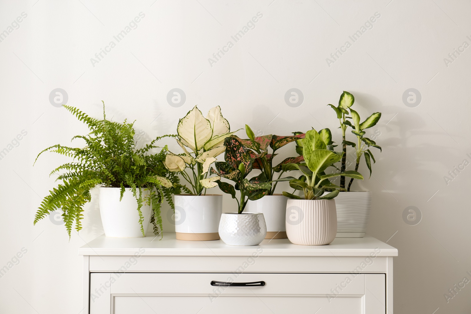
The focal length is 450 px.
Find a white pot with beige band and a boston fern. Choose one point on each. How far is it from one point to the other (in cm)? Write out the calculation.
White pot with beige band: pixel (197, 217), depth: about 120.4 cm
Boston fern: pixel (109, 171), depth: about 120.9 cm
Difference across the image: about 27.0 cm
Depth difference = 120.9 - 120.4 = 0.5 cm
Total distance = sqrt(difference across the image^2 + depth difference^2) = sqrt(27.0^2 + 0.5^2) = 27.0 cm
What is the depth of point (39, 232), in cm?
136.4
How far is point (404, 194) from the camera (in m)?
1.38
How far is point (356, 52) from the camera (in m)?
1.40
